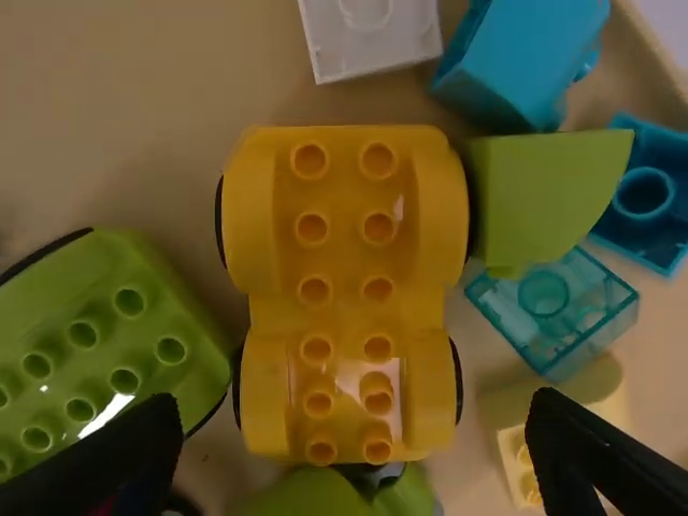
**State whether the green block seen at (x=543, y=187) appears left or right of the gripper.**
right

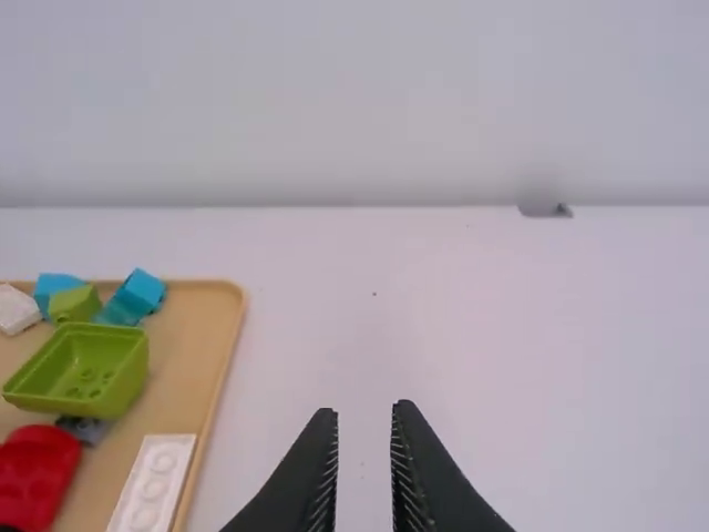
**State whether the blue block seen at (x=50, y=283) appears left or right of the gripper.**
left

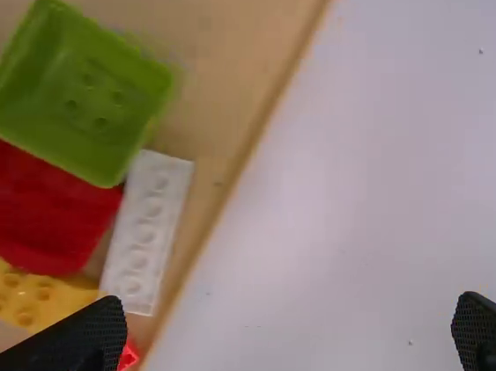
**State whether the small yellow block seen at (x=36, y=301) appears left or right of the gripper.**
left

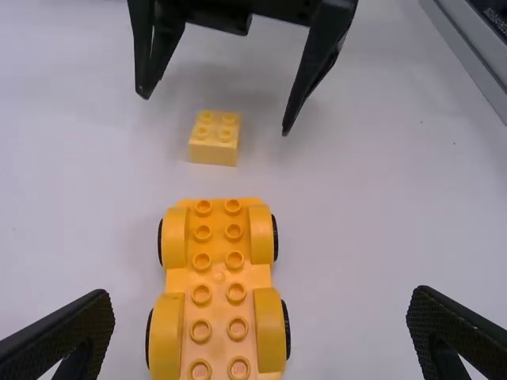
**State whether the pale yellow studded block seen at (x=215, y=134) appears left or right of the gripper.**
left

